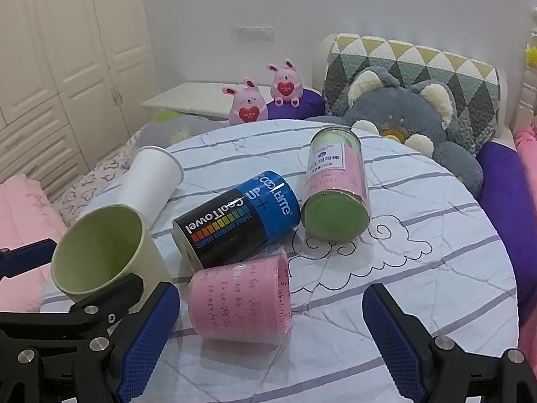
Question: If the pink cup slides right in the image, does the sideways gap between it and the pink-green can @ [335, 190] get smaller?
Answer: yes

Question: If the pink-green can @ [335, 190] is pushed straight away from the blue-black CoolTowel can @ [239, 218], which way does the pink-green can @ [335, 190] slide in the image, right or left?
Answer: right

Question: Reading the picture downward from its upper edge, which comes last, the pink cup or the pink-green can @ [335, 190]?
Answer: the pink cup

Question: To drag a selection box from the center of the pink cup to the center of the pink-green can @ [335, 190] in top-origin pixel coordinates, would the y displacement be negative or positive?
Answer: negative

